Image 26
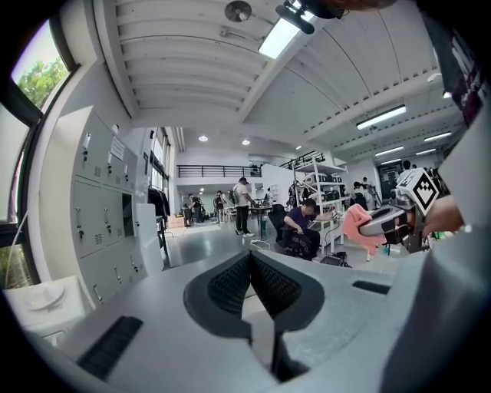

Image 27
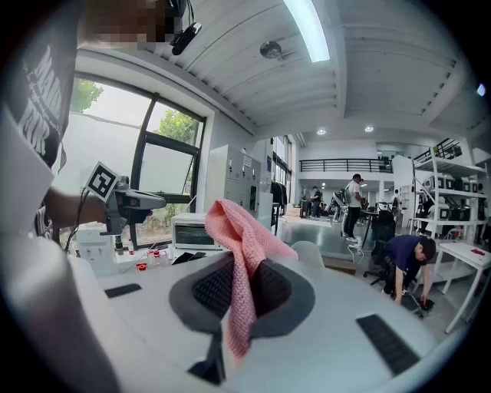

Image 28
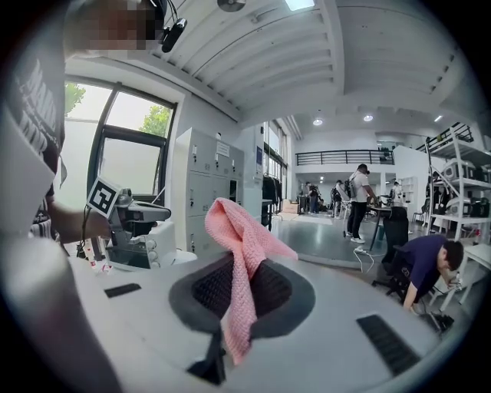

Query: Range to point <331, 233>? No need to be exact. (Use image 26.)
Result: 6 ft.
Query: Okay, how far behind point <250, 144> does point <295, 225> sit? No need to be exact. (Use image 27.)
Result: 3 ft.
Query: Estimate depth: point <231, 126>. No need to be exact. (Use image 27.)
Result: 7 ft.
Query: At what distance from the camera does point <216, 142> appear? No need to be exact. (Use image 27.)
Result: 6 ft.
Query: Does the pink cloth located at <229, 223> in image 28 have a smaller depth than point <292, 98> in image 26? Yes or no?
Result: Yes.
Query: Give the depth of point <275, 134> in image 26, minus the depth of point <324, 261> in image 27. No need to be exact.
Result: 3 ft.
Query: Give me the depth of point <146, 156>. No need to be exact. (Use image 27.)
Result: 4 ft.
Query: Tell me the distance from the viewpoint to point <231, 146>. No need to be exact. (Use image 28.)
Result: 5 ft.
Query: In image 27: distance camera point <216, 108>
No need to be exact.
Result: 6 ft.
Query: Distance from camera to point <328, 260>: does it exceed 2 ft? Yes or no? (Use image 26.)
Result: Yes.
